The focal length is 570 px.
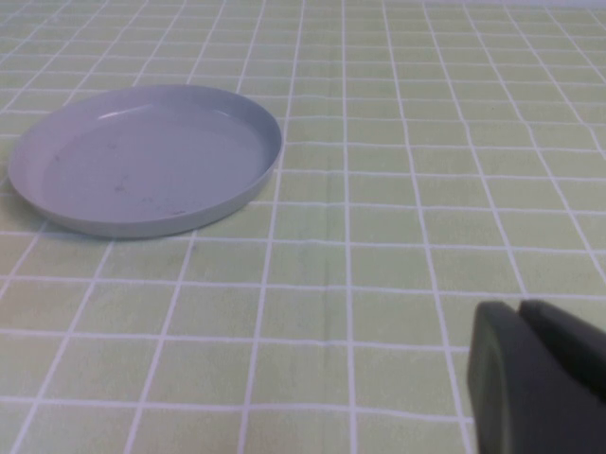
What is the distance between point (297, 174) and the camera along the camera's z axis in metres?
0.41

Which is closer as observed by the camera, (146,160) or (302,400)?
(302,400)

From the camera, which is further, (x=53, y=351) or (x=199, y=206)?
(x=199, y=206)

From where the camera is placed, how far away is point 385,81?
537 millimetres

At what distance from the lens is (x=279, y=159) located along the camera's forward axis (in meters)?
0.43

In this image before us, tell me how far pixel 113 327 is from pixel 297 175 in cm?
17.5

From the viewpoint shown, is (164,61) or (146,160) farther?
(164,61)

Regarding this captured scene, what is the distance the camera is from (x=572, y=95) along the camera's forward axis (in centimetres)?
52.5

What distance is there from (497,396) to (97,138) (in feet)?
1.35

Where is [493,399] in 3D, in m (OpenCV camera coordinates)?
(0.028, 0.024, 0.082)

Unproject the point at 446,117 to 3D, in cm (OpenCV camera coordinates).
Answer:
(12.9, -9.9, 48.6)

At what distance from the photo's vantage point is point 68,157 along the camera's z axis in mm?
419

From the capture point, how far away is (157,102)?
0.48 meters

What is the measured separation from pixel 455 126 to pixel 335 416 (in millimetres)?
298

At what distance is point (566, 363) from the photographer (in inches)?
3.59

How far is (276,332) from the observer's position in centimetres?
29.9

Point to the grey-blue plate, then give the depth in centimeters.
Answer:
(143, 161), 41.9 centimeters
